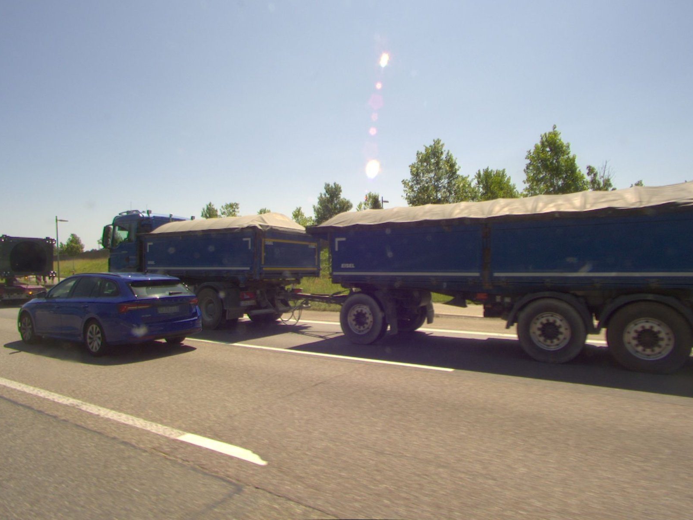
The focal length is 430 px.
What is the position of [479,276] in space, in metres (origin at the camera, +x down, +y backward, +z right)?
(0.27, -7.27, 2.28)

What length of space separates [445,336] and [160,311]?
600 cm

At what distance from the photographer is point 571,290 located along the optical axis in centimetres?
684

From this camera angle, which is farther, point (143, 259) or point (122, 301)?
point (143, 259)

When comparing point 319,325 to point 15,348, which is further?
point 319,325

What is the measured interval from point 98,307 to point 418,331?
695 centimetres

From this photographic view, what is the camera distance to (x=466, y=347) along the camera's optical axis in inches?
327

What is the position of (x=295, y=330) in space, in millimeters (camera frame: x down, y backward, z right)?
(1727, -10765, -1302)

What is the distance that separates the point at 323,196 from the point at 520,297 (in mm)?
34687

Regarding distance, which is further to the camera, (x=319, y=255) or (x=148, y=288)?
(x=319, y=255)

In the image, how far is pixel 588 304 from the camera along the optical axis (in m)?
6.74

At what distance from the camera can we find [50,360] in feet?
23.8

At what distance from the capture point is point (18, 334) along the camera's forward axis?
1016 cm

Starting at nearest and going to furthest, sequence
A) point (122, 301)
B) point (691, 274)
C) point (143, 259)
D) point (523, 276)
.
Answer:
point (691, 274) < point (523, 276) < point (122, 301) < point (143, 259)

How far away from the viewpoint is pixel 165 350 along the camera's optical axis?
7992 millimetres

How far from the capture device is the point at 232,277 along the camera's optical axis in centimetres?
1153

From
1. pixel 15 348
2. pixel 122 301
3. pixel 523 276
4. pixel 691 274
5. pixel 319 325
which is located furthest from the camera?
pixel 319 325

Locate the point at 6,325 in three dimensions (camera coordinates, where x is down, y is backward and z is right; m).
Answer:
(1.77, -12.09, -9.57)

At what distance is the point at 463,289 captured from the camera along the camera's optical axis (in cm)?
785

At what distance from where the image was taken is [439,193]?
135ft

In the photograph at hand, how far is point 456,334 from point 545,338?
3156mm

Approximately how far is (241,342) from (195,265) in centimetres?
331

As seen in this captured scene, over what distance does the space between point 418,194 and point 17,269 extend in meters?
29.9
